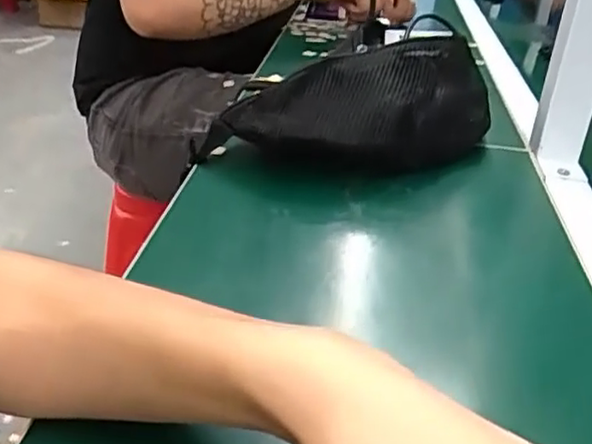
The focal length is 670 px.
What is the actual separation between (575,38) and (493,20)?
1.039m

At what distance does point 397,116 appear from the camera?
536mm

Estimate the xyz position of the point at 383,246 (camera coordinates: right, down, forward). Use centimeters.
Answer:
(6.7, 1.9, 51.0)

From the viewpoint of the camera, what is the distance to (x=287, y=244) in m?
0.504

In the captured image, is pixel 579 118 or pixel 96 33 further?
pixel 96 33

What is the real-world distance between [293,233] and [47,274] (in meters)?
0.214

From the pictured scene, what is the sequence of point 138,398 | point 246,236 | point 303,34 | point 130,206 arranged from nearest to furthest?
point 138,398 < point 246,236 < point 303,34 < point 130,206

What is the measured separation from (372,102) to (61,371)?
34.1 cm

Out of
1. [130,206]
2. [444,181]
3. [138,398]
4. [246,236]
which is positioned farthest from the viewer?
[130,206]

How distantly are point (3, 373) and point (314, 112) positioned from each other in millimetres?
326

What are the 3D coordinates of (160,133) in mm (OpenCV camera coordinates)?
(-209, -138, 1040)

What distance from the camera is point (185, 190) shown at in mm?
522

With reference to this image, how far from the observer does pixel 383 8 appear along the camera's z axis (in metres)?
1.034

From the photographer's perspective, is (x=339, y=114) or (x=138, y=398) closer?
(x=138, y=398)

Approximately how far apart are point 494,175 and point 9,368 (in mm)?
432

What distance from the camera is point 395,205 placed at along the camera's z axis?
51.5 centimetres

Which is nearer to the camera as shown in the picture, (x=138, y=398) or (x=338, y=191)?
(x=138, y=398)

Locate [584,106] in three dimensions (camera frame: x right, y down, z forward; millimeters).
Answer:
(256, -102, 580)

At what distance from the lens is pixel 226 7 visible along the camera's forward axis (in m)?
0.902

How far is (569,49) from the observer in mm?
557

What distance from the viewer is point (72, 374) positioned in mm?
281

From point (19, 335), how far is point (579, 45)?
486 millimetres

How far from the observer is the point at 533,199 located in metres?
0.587
